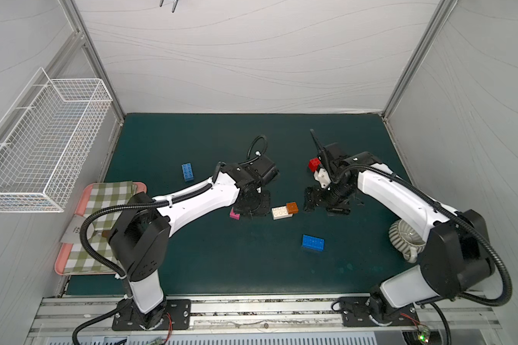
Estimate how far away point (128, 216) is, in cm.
47.4
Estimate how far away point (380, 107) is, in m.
1.255
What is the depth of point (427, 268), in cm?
48.1
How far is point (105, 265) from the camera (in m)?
0.486
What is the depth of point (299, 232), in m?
0.902
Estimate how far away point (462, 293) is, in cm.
44.7
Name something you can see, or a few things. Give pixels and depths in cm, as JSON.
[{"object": "aluminium base rail", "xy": [268, 312], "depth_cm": 76.3}, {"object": "white slotted cable duct", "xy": [355, 340], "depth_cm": 71.8}]
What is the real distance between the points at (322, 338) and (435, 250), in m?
0.440
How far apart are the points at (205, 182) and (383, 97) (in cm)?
97.3
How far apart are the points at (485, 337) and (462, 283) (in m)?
0.489
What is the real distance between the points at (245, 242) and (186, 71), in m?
0.669
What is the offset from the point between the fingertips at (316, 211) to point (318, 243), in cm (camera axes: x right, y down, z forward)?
1.1, 10.1, 1.2
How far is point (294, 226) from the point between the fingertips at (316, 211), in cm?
11.0
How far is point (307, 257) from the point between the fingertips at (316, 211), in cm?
14.6
